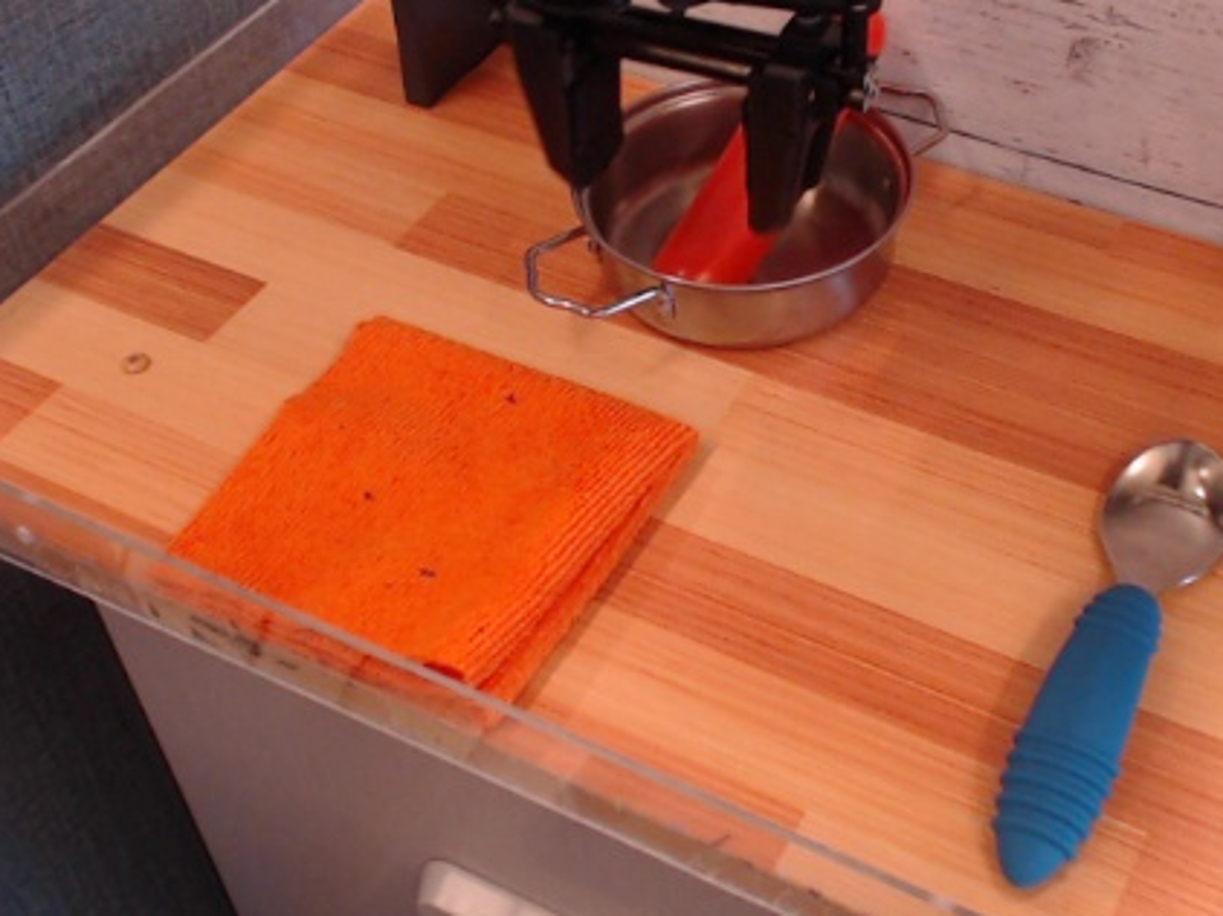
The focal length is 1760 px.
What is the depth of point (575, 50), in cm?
43.8
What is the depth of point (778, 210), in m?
0.434
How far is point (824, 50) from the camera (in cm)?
41.2
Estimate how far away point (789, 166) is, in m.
0.422
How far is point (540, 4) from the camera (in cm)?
42.8
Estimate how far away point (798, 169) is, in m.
0.424
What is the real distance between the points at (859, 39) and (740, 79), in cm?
3.3
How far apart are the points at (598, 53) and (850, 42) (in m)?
0.068
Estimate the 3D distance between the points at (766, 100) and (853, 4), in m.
0.031
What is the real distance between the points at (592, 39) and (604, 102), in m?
0.028
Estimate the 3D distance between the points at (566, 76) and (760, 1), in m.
0.061
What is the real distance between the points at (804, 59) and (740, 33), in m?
0.024
